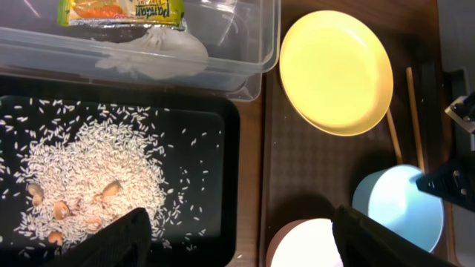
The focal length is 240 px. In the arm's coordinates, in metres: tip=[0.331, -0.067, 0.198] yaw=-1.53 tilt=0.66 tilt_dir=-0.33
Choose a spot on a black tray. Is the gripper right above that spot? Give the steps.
Black tray: pixel (215, 127)
Where the gripper would land: (192, 186)
Gap right in the image ≈ 0.026 m
Gap up in the image ≈ 0.075 m
Image right, in the arm's axes = (cos(yaw), sin(yaw)) = (cos(-1.53), sin(-1.53)) = (0.041, -0.999)
Image up, in the arm's axes = (-sin(yaw), cos(yaw)) = (0.999, 0.041)
Move = gap right * image right + gap up * image up = 0.026 * (0.041, -0.999) + 0.075 * (0.999, 0.041) = (0.076, -0.023) m
Target = tip + move = (0.331, -0.067) + (0.076, -0.023) = (0.407, -0.090) m
Distance to move = sqrt(0.076^2 + (-0.023)^2) = 0.079 m
Lined up (within 0.02 m)? 0.079 >= 0.02, so no
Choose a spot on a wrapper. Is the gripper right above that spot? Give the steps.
Wrapper: pixel (122, 11)
Where the gripper would land: (192, 186)
Gap right in the image ≈ -0.090 m
Gap up in the image ≈ 0.202 m
Image right, in the arm's axes = (cos(yaw), sin(yaw)) = (cos(-1.53), sin(-1.53)) = (0.041, -0.999)
Image up, in the arm's axes = (-sin(yaw), cos(yaw)) = (0.999, 0.041)
Move = gap right * image right + gap up * image up = -0.090 * (0.041, -0.999) + 0.202 * (0.999, 0.041) = (0.198, 0.098) m
Target = tip + move = (0.331, -0.067) + (0.198, 0.098) = (0.529, 0.031) m
Distance to move = sqrt(0.198^2 + 0.098^2) = 0.221 m
Lined up (within 0.02 m)? 0.221 >= 0.02, so no
